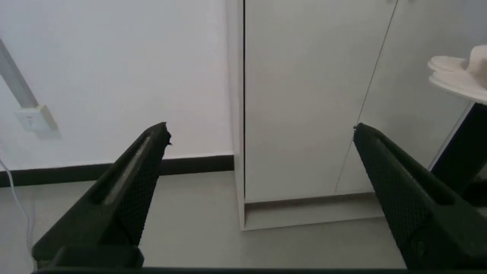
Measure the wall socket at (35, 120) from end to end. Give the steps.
Physical size ~ 7.3 cm
Edges: (33, 108), (37, 131)
Size in pixels = sqrt((37 - 33)**2 + (131 - 108)**2) = 23 px
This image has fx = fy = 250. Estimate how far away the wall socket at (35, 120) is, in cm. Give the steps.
Distance from the camera = focal length * physical size / size in pixels = 250 * 7.3 / 23 = 79.3 cm
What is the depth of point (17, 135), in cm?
78.7
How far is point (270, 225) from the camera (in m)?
0.770
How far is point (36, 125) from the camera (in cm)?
75.0
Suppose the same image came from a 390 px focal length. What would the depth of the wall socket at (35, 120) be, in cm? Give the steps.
Distance from the camera = focal length * physical size / size in pixels = 390 * 7.3 / 23 = 123.8 cm
